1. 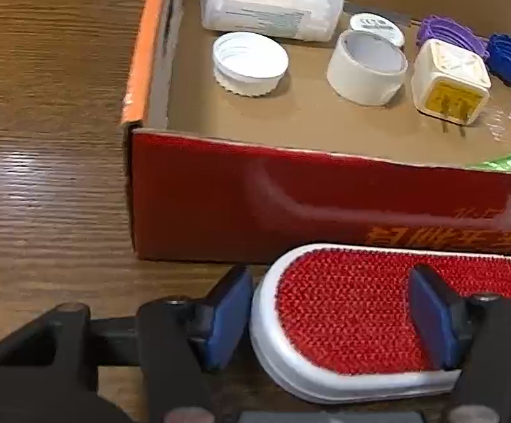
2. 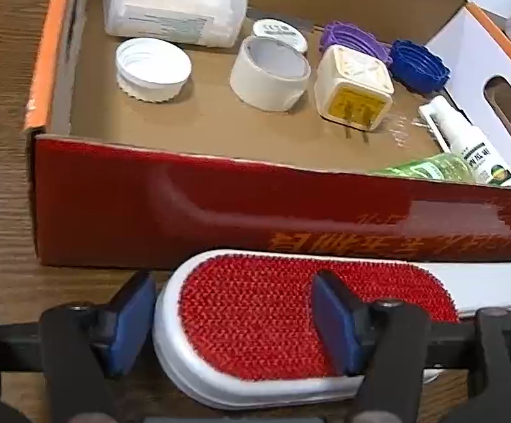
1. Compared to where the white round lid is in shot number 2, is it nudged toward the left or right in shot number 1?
Right.
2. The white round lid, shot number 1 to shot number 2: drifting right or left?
Left.
